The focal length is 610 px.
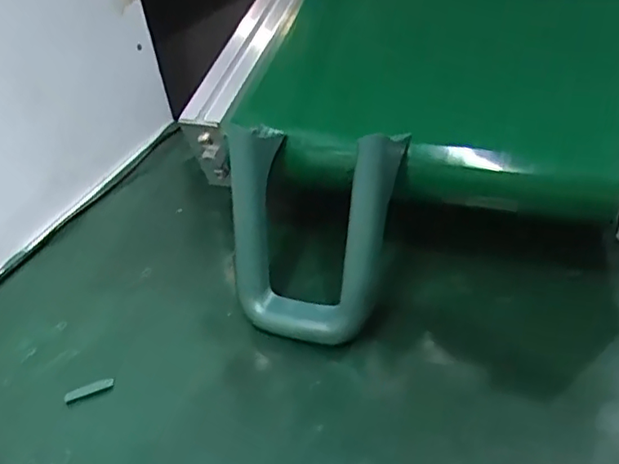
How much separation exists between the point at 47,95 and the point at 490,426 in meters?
0.585

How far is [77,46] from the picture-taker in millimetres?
678

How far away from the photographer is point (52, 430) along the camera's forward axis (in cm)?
41.9

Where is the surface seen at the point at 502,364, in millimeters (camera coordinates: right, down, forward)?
(136, 93, 427)

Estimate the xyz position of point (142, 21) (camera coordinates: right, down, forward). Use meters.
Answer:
(-0.192, -0.242, 0.697)

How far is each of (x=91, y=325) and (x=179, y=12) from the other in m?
0.671

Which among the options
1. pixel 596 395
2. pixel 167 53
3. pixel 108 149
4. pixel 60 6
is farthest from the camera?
pixel 167 53

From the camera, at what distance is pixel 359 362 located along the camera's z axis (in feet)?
1.485

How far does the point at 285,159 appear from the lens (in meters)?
0.488

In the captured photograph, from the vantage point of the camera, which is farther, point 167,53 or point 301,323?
point 167,53

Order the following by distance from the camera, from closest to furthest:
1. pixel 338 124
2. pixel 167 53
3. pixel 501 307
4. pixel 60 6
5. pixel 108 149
pixel 501 307 → pixel 60 6 → pixel 108 149 → pixel 167 53 → pixel 338 124

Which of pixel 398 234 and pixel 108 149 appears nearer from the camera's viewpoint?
pixel 398 234

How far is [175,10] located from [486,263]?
74.8cm

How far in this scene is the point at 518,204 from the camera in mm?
436

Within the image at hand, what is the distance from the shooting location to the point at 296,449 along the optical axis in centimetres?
38.8

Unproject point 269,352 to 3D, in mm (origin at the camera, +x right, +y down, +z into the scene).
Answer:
(-30, 91, 456)

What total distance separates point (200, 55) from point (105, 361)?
0.710m

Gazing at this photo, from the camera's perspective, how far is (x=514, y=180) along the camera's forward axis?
16.89 inches

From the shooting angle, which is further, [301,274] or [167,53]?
[167,53]

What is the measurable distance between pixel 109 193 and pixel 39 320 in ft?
0.639

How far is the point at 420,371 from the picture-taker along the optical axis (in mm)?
429

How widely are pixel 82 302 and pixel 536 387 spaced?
0.374 metres

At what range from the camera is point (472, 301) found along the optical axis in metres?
0.472
